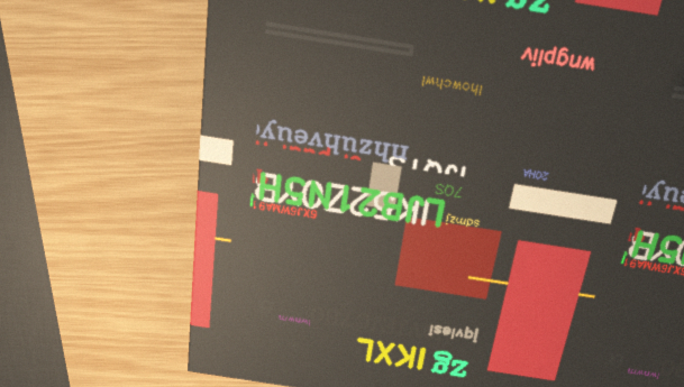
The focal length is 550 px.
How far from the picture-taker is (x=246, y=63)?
0.18m

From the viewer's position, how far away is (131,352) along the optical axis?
273 mm

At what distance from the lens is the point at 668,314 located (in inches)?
7.39

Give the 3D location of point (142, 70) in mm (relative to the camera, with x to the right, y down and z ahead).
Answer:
(-83, -52, 237)

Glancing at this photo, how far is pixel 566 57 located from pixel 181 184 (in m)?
0.17

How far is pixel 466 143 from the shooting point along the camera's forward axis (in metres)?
0.18

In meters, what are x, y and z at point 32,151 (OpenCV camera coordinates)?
(-0.136, -0.018, 0.251)

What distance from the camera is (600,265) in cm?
18.6

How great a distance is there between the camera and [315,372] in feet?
0.68

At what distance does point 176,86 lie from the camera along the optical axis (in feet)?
0.78

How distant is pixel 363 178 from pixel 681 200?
0.11 meters

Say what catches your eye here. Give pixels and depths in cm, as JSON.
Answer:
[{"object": "box", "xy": [514, 171], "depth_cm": 18.1}]

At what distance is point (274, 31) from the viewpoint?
0.18m
